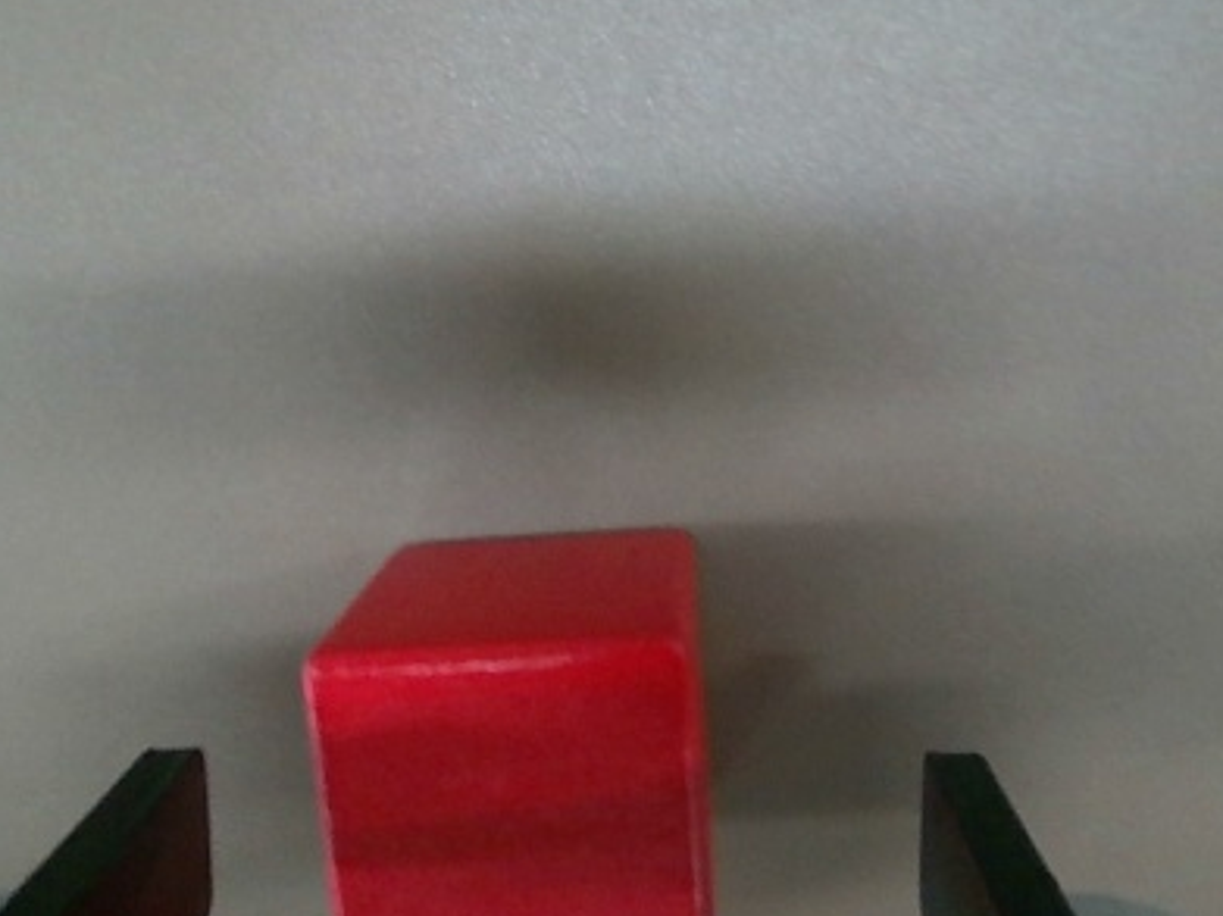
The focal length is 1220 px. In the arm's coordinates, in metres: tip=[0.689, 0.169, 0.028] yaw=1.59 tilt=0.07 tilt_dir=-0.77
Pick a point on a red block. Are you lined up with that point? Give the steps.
Red block: pixel (517, 764)
Going straight down, the gripper lands at: (568, 781)
Error right in the picture ≈ -0.006 m
Error up in the picture ≈ 0.007 m
Picture right, in the arm's axes = (cos(yaw), sin(yaw)) = (cos(1.59), sin(1.59)) = (-0.019, 1.000)
Picture up, in the arm's axes = (-sin(yaw), cos(yaw)) = (-1.000, -0.019)
Move = error right * picture right + error up * picture up = -0.006 * (-0.019, 1.000) + 0.007 * (-1.000, -0.019) = (-0.007, -0.006) m
New position = tip + move = (0.689, 0.169) + (-0.007, -0.006) = (0.682, 0.163) m
Length of the move = sqrt((-0.007)^2 + (-0.006)^2) = 0.009 m
Lined up (within 0.02 m)? 0.009 < 0.02, so yes
